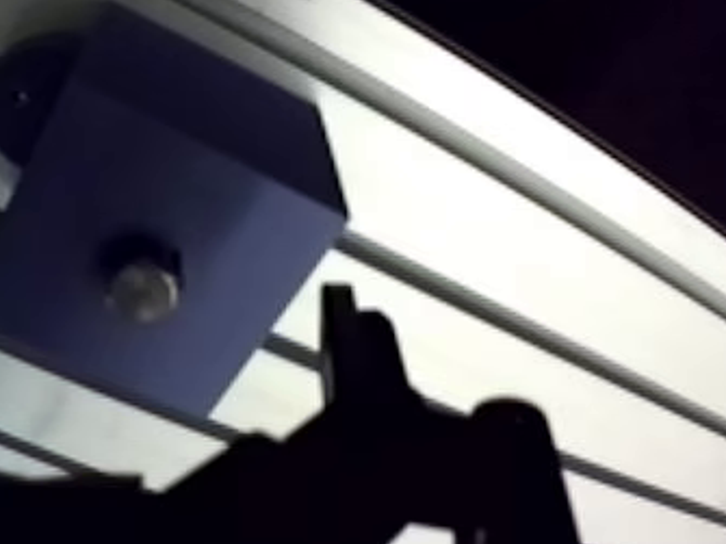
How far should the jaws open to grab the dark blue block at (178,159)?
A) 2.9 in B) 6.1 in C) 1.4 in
A) 2.9 in
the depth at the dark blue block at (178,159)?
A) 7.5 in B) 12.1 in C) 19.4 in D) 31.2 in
A) 7.5 in
